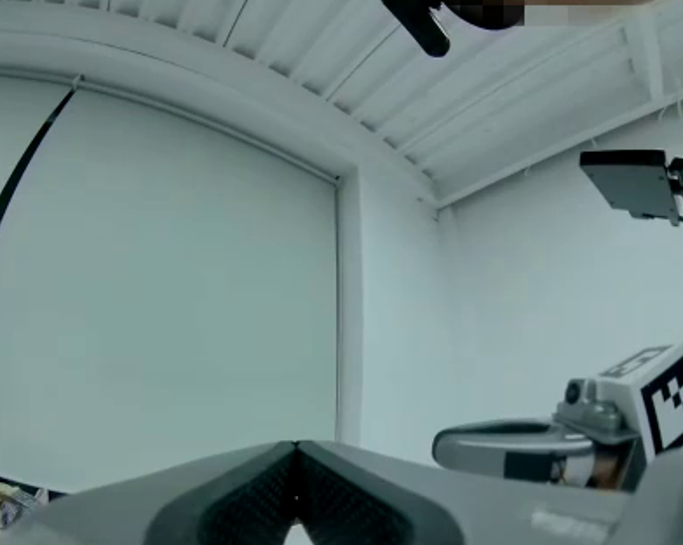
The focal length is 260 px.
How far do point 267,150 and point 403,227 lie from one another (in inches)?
40.94

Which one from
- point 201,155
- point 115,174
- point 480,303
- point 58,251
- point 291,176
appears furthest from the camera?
point 480,303

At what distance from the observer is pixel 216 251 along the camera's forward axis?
112.2 cm

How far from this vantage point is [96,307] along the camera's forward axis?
2.374ft

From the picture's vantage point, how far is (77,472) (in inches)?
18.67

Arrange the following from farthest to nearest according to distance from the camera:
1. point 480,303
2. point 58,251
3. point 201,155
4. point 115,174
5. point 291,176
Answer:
point 480,303, point 291,176, point 201,155, point 115,174, point 58,251

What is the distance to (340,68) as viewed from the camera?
141.1 cm

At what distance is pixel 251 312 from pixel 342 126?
4.354 ft

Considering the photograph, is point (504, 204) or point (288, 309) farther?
point (504, 204)

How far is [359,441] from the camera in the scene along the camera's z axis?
1119mm

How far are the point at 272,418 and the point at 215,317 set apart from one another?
0.53 m

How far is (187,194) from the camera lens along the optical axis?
1.11 metres

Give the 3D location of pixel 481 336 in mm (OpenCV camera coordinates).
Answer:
(1046, 447, 1849)

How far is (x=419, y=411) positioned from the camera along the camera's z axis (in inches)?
57.16

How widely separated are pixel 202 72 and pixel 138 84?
36.8cm

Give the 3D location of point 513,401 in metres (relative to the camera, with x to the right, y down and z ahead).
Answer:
(1.194, 0.818, 1.547)

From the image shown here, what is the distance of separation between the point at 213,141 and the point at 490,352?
2.24 m

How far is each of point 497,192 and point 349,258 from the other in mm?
1431

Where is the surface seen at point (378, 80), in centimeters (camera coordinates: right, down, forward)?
(26.9, -117.9, 148.6)

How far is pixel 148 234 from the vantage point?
3.081ft

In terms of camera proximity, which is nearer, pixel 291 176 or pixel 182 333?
pixel 182 333

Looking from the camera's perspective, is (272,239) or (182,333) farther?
(272,239)

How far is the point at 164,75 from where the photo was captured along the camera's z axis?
1.02m
